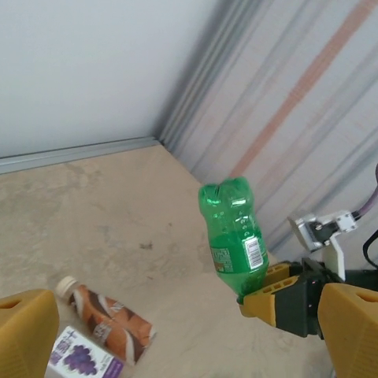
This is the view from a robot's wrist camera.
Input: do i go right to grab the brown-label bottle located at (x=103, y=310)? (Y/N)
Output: N.
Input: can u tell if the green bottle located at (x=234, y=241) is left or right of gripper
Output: Right.
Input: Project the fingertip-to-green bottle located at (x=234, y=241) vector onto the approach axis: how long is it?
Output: Roughly 206 mm.
